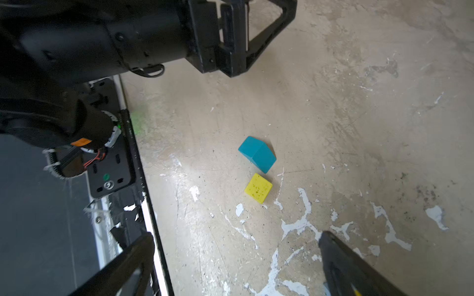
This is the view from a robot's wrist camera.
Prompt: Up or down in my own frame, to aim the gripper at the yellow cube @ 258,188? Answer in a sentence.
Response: In the gripper's own frame, the vertical direction toward the yellow cube @ 258,188 is down.

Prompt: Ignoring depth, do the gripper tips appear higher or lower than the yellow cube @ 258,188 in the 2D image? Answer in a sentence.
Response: The gripper tips are lower in the 2D image.

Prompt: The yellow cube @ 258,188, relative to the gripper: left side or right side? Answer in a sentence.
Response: The yellow cube @ 258,188 lies to the gripper's right.

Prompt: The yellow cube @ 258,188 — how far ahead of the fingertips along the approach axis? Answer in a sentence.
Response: The gripper's remaining advance to be level with the yellow cube @ 258,188 is 12.0 centimeters.

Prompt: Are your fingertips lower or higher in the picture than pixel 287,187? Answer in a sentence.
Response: The fingertips are lower in the picture.

